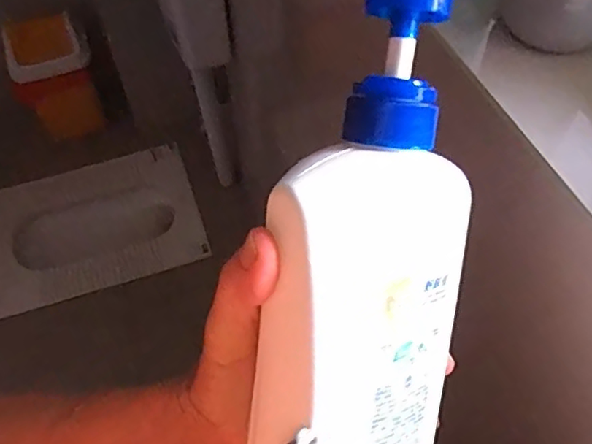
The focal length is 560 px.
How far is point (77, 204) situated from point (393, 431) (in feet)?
5.02

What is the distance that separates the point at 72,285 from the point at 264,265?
1.42m

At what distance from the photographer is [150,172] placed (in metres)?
1.66

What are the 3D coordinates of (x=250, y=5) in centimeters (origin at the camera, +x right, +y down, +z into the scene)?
(-9.3, -44.5, 114.1)

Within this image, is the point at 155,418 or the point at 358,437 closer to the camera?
the point at 358,437

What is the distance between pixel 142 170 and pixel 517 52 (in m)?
1.43

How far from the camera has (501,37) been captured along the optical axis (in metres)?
0.37

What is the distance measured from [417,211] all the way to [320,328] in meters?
0.06

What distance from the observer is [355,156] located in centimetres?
20.8

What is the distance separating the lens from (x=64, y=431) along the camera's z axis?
281mm

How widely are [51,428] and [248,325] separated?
140 mm

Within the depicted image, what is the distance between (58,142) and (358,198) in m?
1.82

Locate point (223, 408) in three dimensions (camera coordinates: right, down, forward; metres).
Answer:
(-0.031, 0.080, 0.237)

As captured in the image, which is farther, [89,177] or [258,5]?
[89,177]

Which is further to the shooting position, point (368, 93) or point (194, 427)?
point (194, 427)

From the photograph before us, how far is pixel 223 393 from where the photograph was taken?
0.766 feet

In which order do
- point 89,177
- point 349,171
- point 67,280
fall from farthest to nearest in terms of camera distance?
point 89,177
point 67,280
point 349,171

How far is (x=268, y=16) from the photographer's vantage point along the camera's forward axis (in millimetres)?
1169

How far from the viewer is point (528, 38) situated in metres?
0.36

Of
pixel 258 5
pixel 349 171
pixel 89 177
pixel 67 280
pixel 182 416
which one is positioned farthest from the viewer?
pixel 89 177

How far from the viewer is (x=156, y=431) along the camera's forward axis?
262mm

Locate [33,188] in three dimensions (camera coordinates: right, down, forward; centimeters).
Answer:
(-76.9, -10.0, 160.7)

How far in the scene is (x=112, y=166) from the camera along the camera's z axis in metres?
1.67
